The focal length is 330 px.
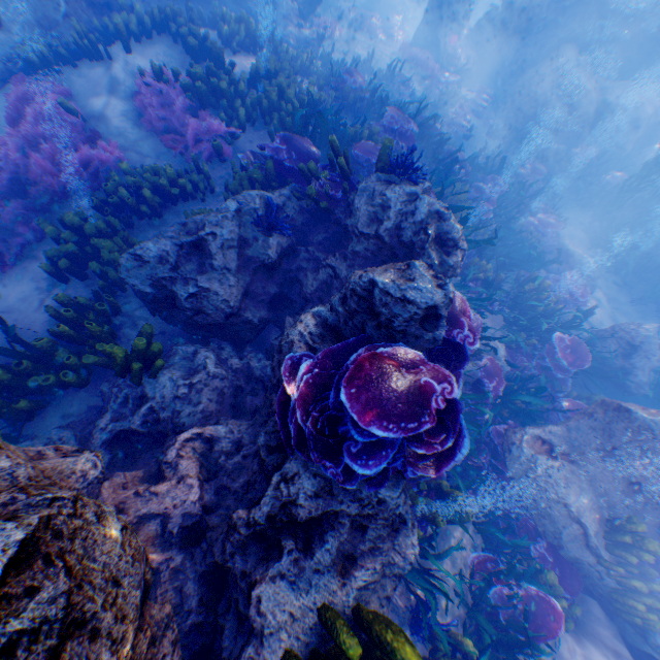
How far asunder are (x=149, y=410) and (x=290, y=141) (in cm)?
505

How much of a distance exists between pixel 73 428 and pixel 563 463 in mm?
7732

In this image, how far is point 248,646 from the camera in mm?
2244

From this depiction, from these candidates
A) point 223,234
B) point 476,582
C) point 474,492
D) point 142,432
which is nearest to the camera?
point 142,432

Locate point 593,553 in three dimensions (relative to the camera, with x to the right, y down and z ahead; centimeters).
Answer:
(454, 385, 569)

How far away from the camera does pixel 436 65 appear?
16.9 m

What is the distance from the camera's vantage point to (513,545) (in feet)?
19.0

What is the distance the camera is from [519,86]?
15.5 metres

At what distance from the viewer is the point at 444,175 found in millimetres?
8742

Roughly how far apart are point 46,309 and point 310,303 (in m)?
3.96

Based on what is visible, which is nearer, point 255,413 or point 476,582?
point 255,413

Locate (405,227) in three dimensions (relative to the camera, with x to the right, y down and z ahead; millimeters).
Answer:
(1020, -1381, 4441)

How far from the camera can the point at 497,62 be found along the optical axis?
16812 mm

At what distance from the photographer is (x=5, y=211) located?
567cm

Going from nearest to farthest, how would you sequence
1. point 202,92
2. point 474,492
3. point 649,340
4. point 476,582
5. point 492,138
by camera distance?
point 476,582, point 474,492, point 202,92, point 649,340, point 492,138

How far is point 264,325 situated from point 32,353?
323 centimetres

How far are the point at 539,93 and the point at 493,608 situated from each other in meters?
18.4

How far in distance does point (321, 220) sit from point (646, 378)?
913cm

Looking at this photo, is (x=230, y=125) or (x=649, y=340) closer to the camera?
(x=230, y=125)

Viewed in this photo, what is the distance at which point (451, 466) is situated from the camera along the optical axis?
9.95 ft

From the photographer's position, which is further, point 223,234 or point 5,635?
point 223,234

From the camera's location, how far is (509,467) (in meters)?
6.08

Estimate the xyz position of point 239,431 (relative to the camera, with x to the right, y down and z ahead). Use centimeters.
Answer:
(-105, 118, 383)
